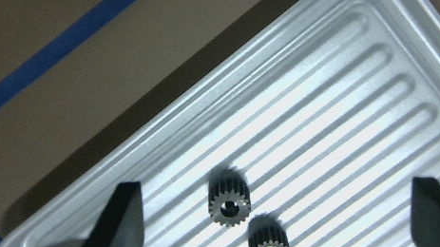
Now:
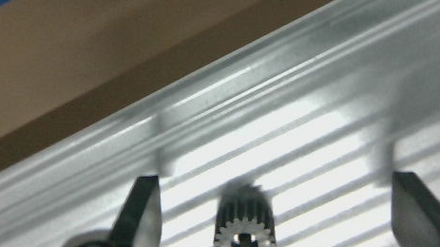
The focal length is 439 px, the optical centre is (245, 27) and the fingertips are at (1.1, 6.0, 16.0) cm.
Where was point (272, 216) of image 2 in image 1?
[246, 186]
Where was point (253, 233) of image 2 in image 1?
[234, 200]
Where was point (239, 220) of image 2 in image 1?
[223, 194]
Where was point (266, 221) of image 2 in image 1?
[241, 190]
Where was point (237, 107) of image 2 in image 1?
[205, 119]
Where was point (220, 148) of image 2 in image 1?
[201, 148]
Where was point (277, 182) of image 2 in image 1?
[245, 163]
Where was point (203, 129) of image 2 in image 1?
[187, 138]
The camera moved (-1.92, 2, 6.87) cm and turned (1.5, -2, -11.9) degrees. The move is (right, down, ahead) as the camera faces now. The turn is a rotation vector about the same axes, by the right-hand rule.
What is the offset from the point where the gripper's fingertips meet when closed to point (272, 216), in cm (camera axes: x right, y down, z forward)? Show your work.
In image 1: (246, 186)
Lens distortion: small
Corrected for the turn = (246, 186) rotated by (-1.5, 2, 11.9) degrees = (227, 197)
Shift in x = 227 - 272 = -45 px
Pixels from centre = 227 - 245 = -18 px
Depth = (focal length · move right - pixels from centre · move ahead) / shift = (439 · (-1.92) - (-18) · 6.87) / (-45) = (-842.88 - (-123.66)) / (-45) = -719.22 / (-45) = 16.0 cm
Right of the camera = (x - centre x) · depth / focal length = (272 - 245) · 16.0 / 439 = 1.0 cm
Down from the camera = (y - centre y) · depth / focal length = (216 - 27) · 16.0 / 439 = 6.9 cm
From the fingertips = (right, down, depth) - fingertips = (1.0, 6.9, 16.0) - (1.1, 6.0, 16.0) = (-0.1, 0.9, 0.0) cm
Between the fingers? yes
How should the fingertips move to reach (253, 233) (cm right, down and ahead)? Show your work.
In image 1: (234, 200)
Lens distortion: small
Corrected for the turn = (234, 200) rotated by (-1.5, 2, 11.9) degrees = (212, 209)
Shift in x = 212 - 253 = -41 px
Pixels from centre = 212 - 245 = -33 px
Depth = (focal length · move right - pixels from centre · move ahead) / shift = (439 · (-1.92) - (-33) · 6.87) / (-41) = (-842.88 - (-226.71)) / (-41) = -616.17 / (-41) = 15.0 cm
Right of the camera = (x - centre x) · depth / focal length = (253 - 245) · 15.0 / 439 = 0.3 cm
Down from the camera = (y - centre y) · depth / focal length = (233 - 27) · 15.0 / 439 = 7.0 cm
From the fingertips = (right, down, depth) - fingertips = (0.3, 7.0, 15.0) - (1.1, 6.0, 16.0) = (-0.8, 1.0, -1.0) cm
Between the fingers? yes
